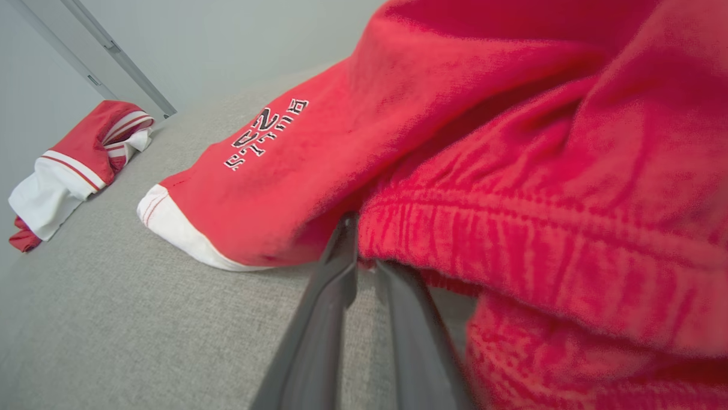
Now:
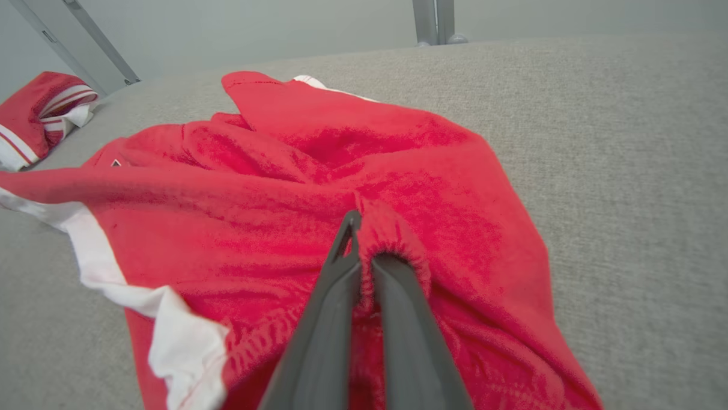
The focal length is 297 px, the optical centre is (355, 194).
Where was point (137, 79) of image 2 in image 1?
[174, 111]
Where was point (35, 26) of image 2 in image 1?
[80, 71]
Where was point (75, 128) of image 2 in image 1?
[137, 152]
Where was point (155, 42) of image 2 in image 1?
[191, 74]
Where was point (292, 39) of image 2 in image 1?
[326, 51]
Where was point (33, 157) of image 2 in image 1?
[100, 183]
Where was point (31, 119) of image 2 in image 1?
[96, 147]
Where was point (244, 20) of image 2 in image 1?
[278, 39]
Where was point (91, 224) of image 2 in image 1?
[190, 229]
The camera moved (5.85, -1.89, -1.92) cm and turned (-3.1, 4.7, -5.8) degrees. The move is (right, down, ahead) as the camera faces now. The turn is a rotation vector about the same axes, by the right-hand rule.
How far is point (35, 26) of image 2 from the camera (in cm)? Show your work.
Match in image 1: (80, 71)
Lens distortion: too large to triangulate
Estimated depth ≈ 75.3 cm
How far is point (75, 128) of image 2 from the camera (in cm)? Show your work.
Match in image 1: (137, 152)
Lens distortion: too large to triangulate
Estimated depth ≈ 39.7 cm
